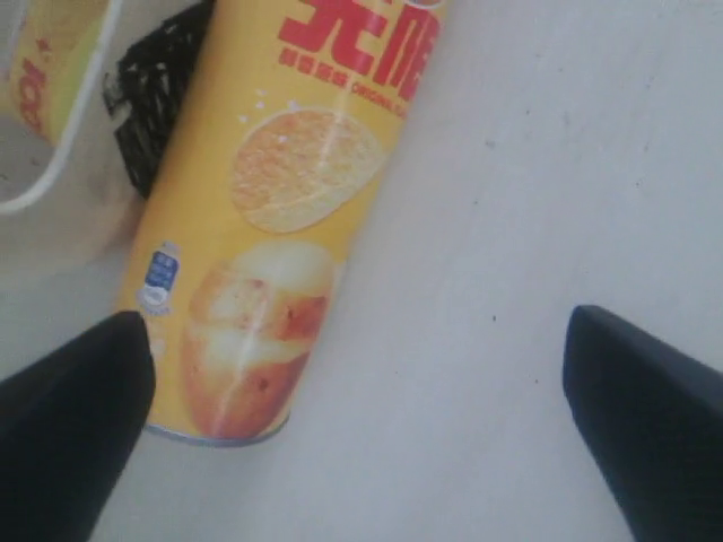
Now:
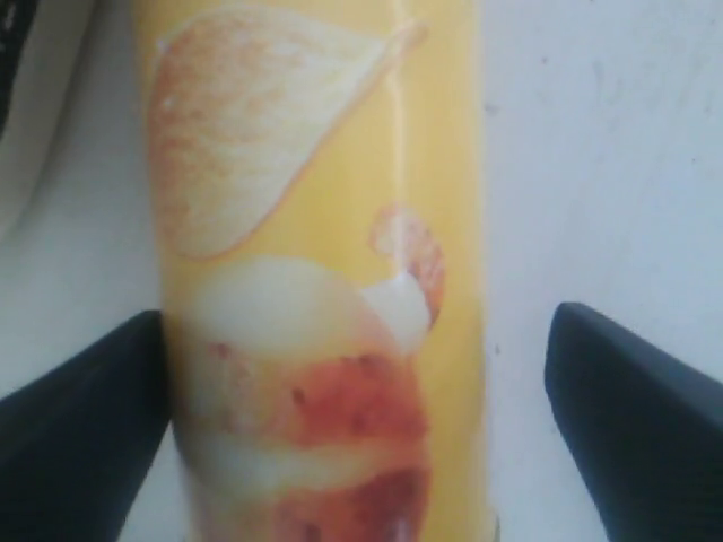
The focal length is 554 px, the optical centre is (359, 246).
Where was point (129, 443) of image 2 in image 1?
on the gripper
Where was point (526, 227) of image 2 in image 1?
[511, 236]
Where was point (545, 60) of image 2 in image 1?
[525, 118]
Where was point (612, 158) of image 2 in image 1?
[574, 188]
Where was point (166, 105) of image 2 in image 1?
[277, 151]
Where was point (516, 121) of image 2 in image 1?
[504, 160]
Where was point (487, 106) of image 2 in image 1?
[483, 149]
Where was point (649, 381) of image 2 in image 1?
on the gripper
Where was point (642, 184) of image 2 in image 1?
[595, 207]
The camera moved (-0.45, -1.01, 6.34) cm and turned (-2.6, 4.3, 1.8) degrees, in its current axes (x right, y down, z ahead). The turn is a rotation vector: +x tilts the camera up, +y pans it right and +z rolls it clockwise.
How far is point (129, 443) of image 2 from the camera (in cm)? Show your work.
Same point in image 1: it moves with the camera, so can't triangulate
Depth by eye ≈ 11.0 cm
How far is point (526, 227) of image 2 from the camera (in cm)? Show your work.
Same point in image 1: (511, 236)
Lens distortion: small
Corrected for the turn = (511, 236) rotated by (2.6, -4.3, -1.8) degrees = (467, 207)
Parallax in x = 467 - 526 = -59 px
Pixels from centre = 467 - 359 = 108 px
Depth = (focal length × move right - pixels from centre × move ahead) / parallax = (554 × (-0.45) - 108 × 6.34) / (-59) = (-249.3 - 684.72) / (-59) = -934.02 / (-59) = 15.8 cm
